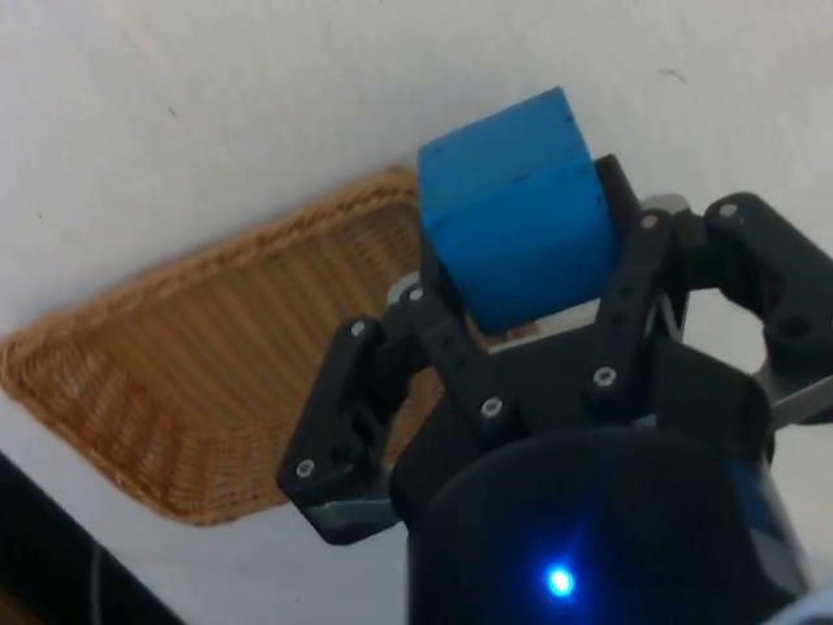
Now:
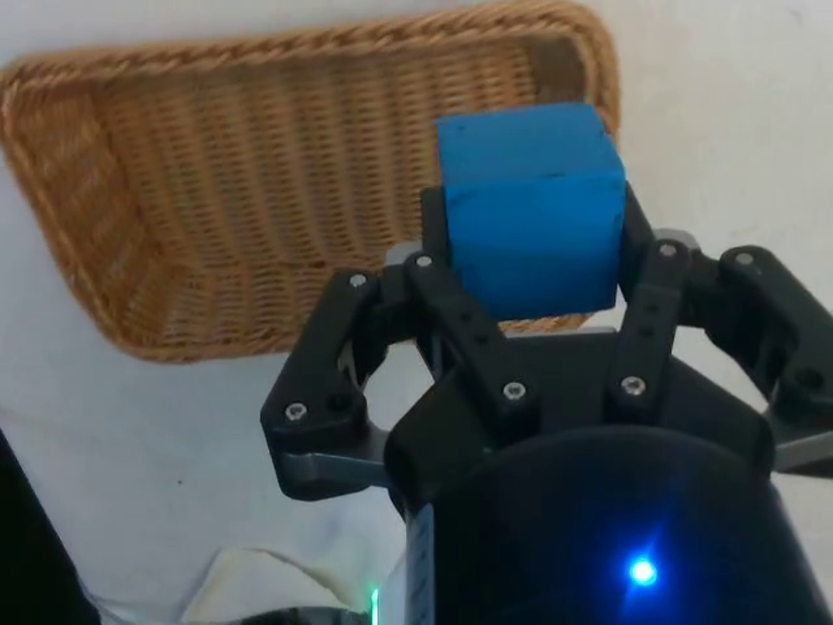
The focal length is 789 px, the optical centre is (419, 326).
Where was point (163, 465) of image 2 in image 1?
[277, 587]
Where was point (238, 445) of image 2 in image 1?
[331, 561]
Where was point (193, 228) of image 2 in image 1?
[206, 406]
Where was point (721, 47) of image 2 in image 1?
[604, 127]
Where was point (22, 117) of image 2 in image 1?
[25, 376]
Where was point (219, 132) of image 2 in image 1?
[190, 330]
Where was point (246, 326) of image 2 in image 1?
[269, 479]
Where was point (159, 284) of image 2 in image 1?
[197, 456]
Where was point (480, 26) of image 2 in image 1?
[325, 214]
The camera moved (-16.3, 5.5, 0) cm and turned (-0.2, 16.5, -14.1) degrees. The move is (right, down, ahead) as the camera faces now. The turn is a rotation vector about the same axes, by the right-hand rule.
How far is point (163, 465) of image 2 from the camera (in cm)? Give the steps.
Match in image 1: (277, 587)
Lens distortion: small
With the camera's turn undone = (277, 587) rotated by (0.2, -16.5, 14.1) degrees = (-45, 536)
Disparity in x = -45 - 163 = -208 px
Pixels from centre = -45 - 419 = -464 px
Depth = (focal length * move right - pixels from centre * move ahead) / disparity = (789 * (-16.3) - (-464) * 0) / (-208) = (-12860.7 - 0) / (-208) = -12860.7 / (-208) = 61.8 cm
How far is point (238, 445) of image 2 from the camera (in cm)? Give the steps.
Match in image 1: (331, 561)
Lens distortion: small
With the camera's turn undone = (331, 561) rotated by (0.2, -16.5, 14.1) degrees = (27, 518)
Disparity in x = 27 - 238 = -211 px
Pixels from centre = 27 - 419 = -392 px
Depth = (focal length * move right - pixels from centre * move ahead) / disparity = (789 * (-16.3) - (-392) * 0) / (-211) = (-12860.7 - 0) / (-211) = -12860.7 / (-211) = 61.0 cm
